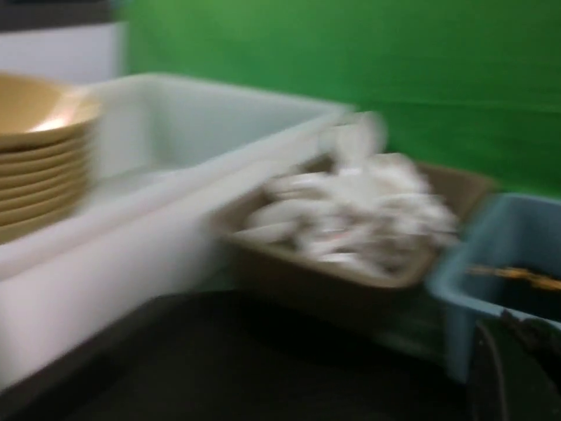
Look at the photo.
Prompt: is the point at 494,27 nearer to camera compared to the point at 176,365
Reply YES or NO.
Response: NO

Prompt: Calculate the distance from the point at 31,172 to the point at 498,335. (in millimeters) No need to be exact. Digits only.
Response: 528

Prompt: What is the distance between the point at 522,234 and the point at 408,317, measured point to point, in millimeters? No need to be exact. Digits only.
Response: 185

Prompt: Please tell me the depth of the point at 408,317 as seen from the camera. (in millimeters) No need to be exact. Digits only.
Response: 533

